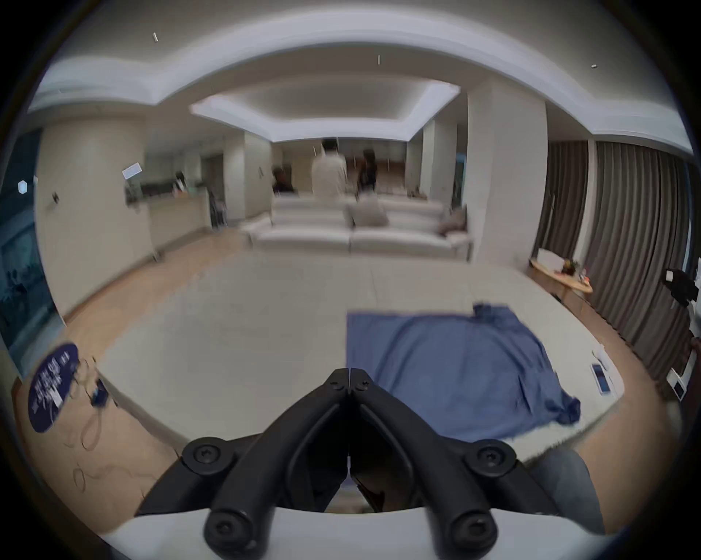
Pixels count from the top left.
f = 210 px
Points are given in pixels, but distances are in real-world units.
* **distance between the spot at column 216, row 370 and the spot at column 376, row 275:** 0.77 m.
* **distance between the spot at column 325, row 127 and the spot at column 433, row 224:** 4.39 m.
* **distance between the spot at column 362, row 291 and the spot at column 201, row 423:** 0.69 m.
